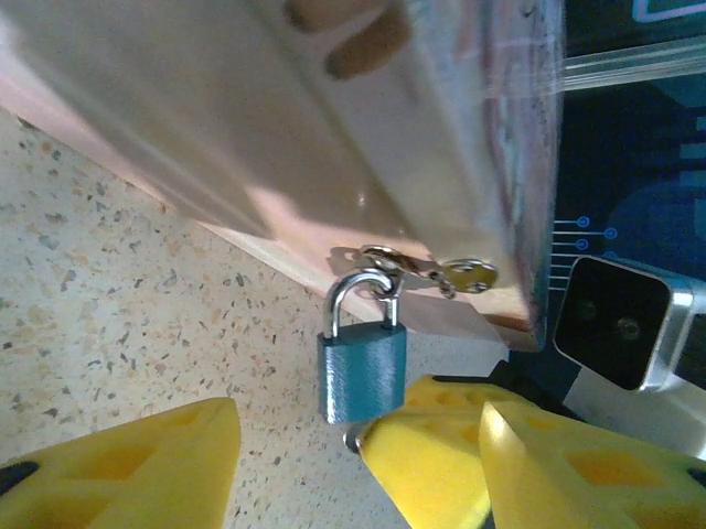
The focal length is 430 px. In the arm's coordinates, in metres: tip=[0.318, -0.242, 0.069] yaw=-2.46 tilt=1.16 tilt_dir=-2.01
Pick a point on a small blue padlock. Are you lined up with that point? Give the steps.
Small blue padlock: pixel (362, 375)
Going straight down, the gripper lands at: (169, 379)
Error right in the image ~ 0.015 m
Error up in the image ~ 0.004 m
Image right, in the arm's axes = (cos(yaw), sin(yaw)) = (cos(-2.46), sin(-2.46)) = (-0.777, -0.630)
Image up, in the arm's axes = (-sin(yaw), cos(yaw)) = (0.630, -0.777)
Move = error right * image right + error up * image up = 0.015 * (-0.777, -0.630) + 0.004 * (0.630, -0.777) = (-0.009, -0.013) m
Target = tip + move = (0.318, -0.242) + (-0.009, -0.013) = (0.309, -0.255) m
Length of the move = sqrt((-0.009)**2 + (-0.013)**2) = 0.016 m
Lined up (within 0.02 m)? 0.016 < 0.02, so yes
